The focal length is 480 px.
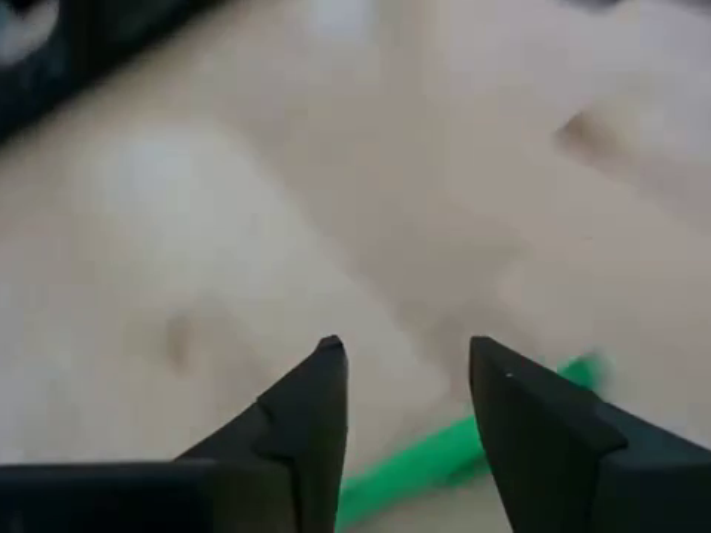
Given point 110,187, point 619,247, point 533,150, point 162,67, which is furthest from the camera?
point 162,67

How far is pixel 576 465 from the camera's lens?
62 mm

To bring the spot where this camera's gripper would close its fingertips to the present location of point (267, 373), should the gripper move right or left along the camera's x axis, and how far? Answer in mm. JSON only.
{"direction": "left", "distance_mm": 40}

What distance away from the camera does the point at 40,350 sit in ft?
0.639

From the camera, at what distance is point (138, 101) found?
0.269 metres

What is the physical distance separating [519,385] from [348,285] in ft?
0.308

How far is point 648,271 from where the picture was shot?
0.139 metres

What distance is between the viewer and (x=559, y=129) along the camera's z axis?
0.571 feet

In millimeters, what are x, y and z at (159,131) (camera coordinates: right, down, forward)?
(-101, -70, 248)

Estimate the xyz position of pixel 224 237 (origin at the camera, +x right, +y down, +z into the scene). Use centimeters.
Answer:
(-5.3, -1.2, 19.6)

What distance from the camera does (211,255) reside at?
0.194 meters

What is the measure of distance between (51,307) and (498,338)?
0.185 meters

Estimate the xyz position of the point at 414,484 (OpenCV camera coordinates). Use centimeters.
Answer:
(1.6, 5.8, 12.7)

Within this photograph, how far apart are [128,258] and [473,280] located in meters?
0.146

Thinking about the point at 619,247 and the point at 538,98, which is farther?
the point at 538,98

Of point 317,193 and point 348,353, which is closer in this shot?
point 348,353

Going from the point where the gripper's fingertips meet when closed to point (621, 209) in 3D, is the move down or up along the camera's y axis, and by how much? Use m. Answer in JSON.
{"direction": "up", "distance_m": 0.038}

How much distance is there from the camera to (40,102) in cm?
29.1

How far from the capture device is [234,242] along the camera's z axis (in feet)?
0.635

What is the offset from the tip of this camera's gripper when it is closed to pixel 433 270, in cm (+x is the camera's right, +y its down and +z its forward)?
(1.5, -1.9, 5.1)

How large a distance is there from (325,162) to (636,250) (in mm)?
120

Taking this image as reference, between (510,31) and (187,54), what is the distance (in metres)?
0.181

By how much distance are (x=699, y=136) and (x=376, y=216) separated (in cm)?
11.1

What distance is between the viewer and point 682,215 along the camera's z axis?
5.67 inches

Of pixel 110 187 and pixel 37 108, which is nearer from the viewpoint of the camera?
pixel 110 187

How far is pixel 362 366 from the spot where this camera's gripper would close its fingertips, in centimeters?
4.3

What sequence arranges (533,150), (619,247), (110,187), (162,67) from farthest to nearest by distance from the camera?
(162,67) > (110,187) > (533,150) > (619,247)
